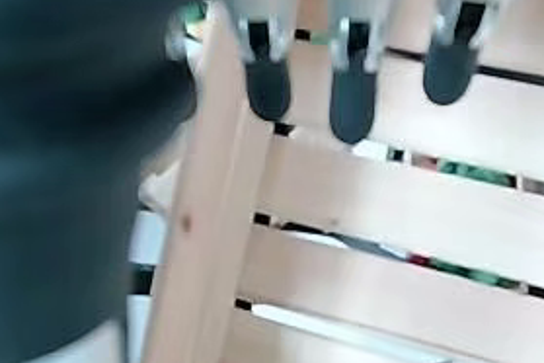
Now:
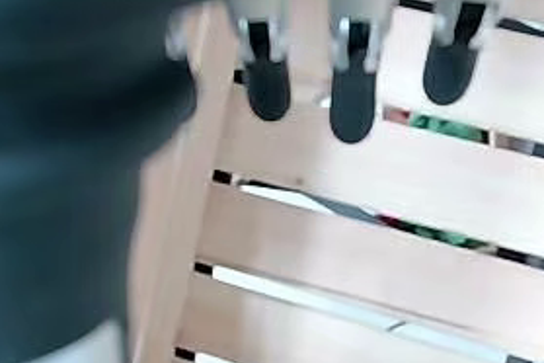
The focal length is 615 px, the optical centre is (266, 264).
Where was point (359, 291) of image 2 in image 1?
[393, 327]
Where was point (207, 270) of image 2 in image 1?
[247, 306]
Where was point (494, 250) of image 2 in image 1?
[526, 289]
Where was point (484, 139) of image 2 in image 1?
[512, 184]
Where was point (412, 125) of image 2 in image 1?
[441, 171]
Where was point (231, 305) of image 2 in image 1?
[269, 339]
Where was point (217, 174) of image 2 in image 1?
[257, 216]
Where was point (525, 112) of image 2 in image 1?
out of view
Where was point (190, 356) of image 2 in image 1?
out of view
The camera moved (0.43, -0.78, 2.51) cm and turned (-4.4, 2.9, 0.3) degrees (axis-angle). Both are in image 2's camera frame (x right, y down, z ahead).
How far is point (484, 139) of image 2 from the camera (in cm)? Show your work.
Same point in image 1: (512, 184)
Lens distortion: small
Without the rotation = (512, 184) rotated by (4.4, -2.9, -0.3) degrees = (479, 136)
Shift in x = 479 - 484 = -5 px, too small to triangulate
Estimated depth ~ 34.5 cm
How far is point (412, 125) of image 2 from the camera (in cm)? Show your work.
Same point in image 1: (441, 171)
Lens distortion: small
Without the rotation = (441, 171) rotated by (4.4, -2.9, -0.3) degrees = (409, 123)
Shift in x = 409 - 412 = -3 px, too small to triangulate
Estimated depth ~ 35.2 cm
